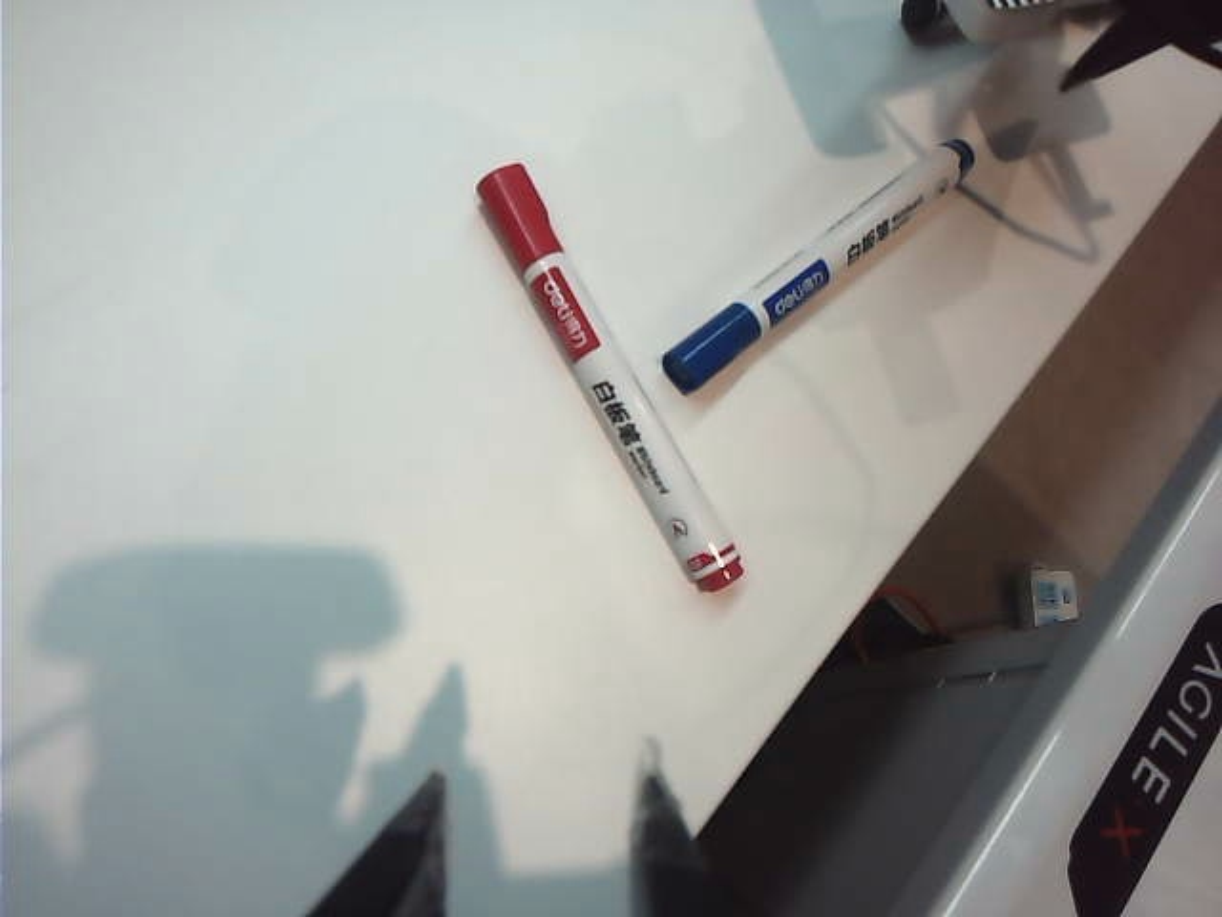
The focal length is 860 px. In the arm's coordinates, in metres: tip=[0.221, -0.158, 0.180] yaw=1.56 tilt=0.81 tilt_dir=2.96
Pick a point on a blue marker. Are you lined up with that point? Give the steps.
Blue marker: at (823, 268)
Spot straight below the gripper: (488, 751)
Gap right in the image ≈ 0.097 m
Gap up in the image ≈ 0.154 m
Image right, in the arm's axes = (cos(yaw), sin(yaw)) = (cos(1.56), sin(1.56)) = (0.011, 1.000)
Image up, in the arm's axes = (-sin(yaw), cos(yaw)) = (-1.000, 0.011)
Move = gap right × image right + gap up × image up = 0.097 × (0.011, 1.000) + 0.154 × (-1.000, 0.011) = (-0.153, 0.099) m
Goal = tip + move = (0.221, -0.158) + (-0.153, 0.099) = (0.068, -0.059) m
Distance to move = √((-0.153)² + 0.099²) = 0.182 m
Lined up (within 0.02 m)? 0.182 ≥ 0.02, so no
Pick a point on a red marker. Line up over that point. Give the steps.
Red marker: at (611, 425)
Spot straight below the gripper: (488, 751)
Gap right in the image ≈ 0.029 m
Gap up in the image ≈ 0.094 m
Image right, in the arm's axes = (cos(yaw), sin(yaw)) = (cos(1.56), sin(1.56)) = (0.011, 1.000)
Image up, in the arm's axes = (-sin(yaw), cos(yaw)) = (-1.000, 0.011)
Move = gap right × image right + gap up × image up = 0.029 × (0.011, 1.000) + 0.094 × (-1.000, 0.011) = (-0.094, 0.030) m
Goal = tip + move = (0.221, -0.158) + (-0.094, 0.030) = (0.127, -0.128) m
Distance to move = √((-0.094)² + 0.030²) = 0.099 m
Lined up already (within 0.02 m)? 0.099 ≥ 0.02, so no
